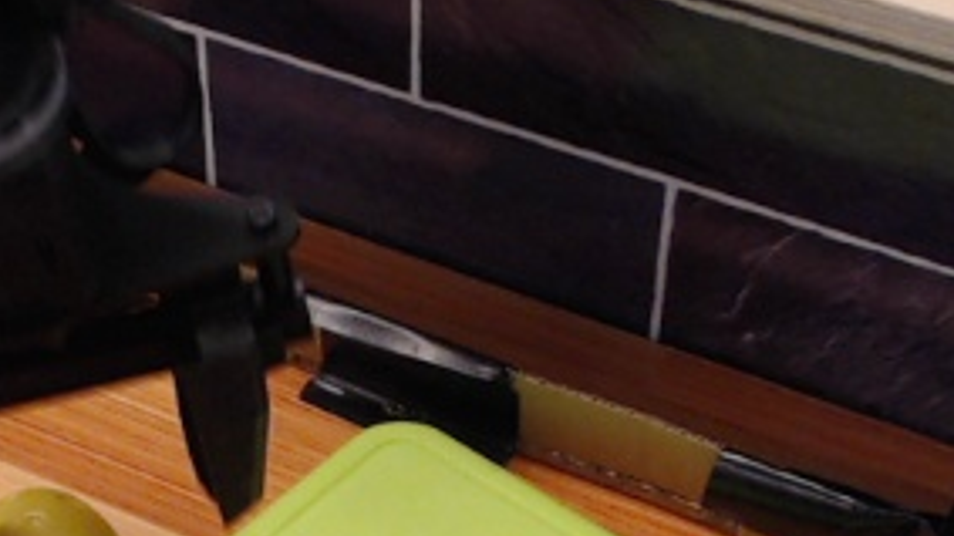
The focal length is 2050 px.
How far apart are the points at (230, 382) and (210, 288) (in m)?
0.019
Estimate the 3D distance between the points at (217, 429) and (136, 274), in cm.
4.0
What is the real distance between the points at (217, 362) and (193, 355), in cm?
0.5
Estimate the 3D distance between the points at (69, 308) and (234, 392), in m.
0.038
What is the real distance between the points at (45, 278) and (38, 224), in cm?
1.3
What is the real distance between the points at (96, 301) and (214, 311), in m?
0.024
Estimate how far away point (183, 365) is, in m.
0.381
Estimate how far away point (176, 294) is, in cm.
38.1
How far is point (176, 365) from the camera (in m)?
0.381
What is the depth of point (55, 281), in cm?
36.2
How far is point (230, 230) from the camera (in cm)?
37.5
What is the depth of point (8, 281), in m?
0.360
